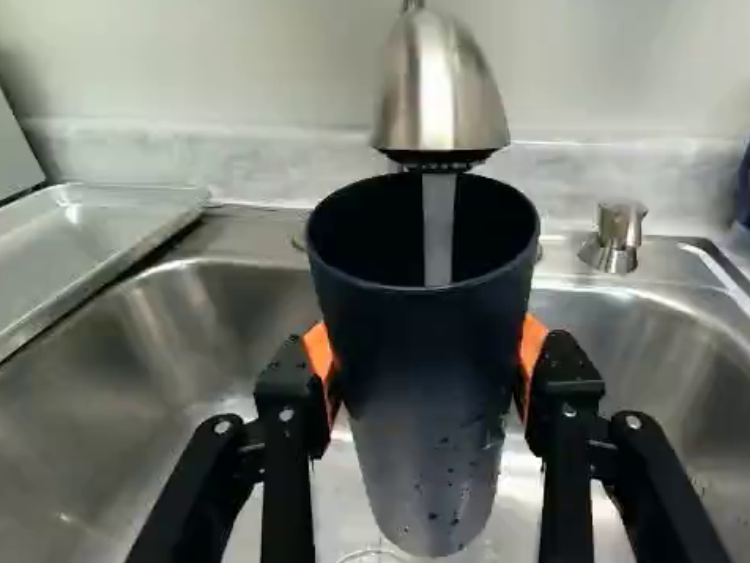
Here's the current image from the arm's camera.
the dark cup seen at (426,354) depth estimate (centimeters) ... 10.3
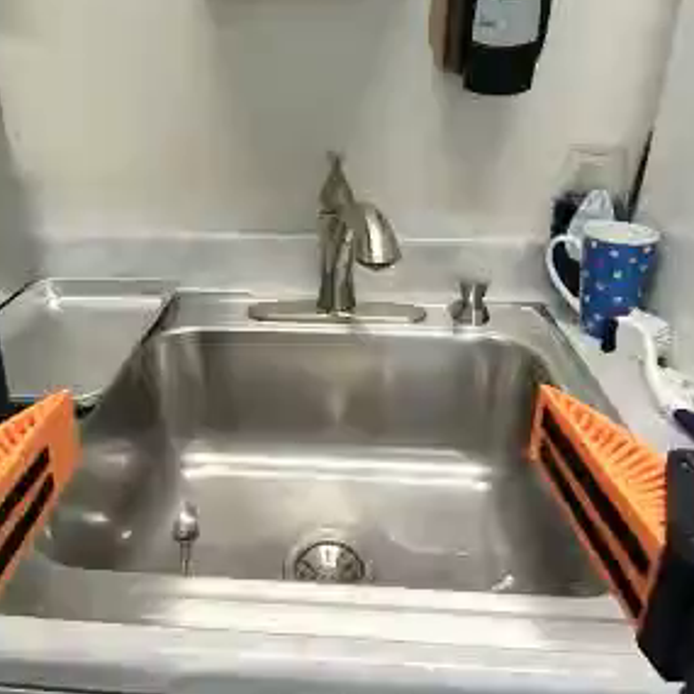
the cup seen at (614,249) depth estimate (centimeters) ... 72.7
